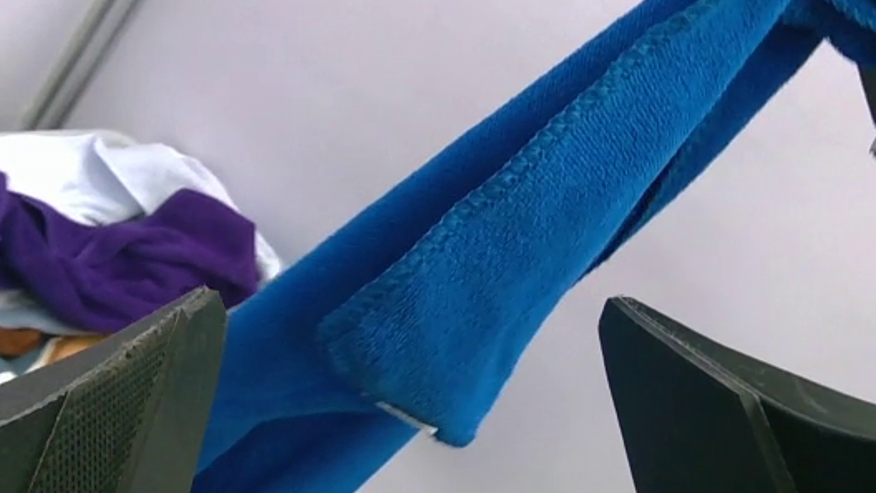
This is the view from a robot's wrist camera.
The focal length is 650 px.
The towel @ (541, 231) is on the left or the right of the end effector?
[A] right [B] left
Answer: A
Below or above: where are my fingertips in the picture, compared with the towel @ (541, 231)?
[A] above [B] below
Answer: B
